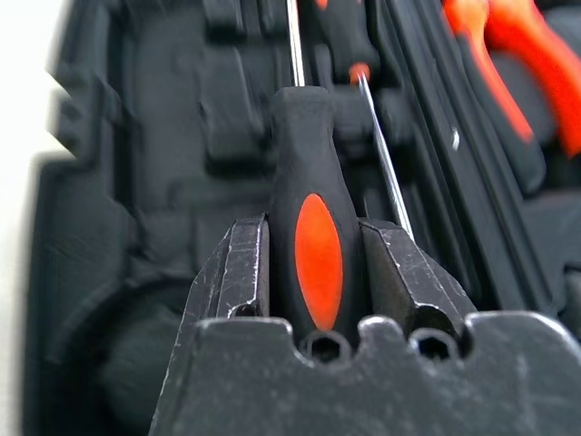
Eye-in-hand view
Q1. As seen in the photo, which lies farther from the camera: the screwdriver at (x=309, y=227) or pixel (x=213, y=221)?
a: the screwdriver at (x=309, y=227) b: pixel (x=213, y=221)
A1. b

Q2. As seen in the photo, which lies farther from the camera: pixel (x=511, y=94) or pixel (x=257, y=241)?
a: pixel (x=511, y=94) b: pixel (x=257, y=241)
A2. a

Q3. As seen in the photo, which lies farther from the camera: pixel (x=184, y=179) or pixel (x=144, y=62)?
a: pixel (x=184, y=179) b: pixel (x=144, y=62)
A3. b

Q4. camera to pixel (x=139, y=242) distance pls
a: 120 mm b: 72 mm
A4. a

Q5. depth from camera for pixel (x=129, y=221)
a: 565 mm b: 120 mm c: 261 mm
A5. b

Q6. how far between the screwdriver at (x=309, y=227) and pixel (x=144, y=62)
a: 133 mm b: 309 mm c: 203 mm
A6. a

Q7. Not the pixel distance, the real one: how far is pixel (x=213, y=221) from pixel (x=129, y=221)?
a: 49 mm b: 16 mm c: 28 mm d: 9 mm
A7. c

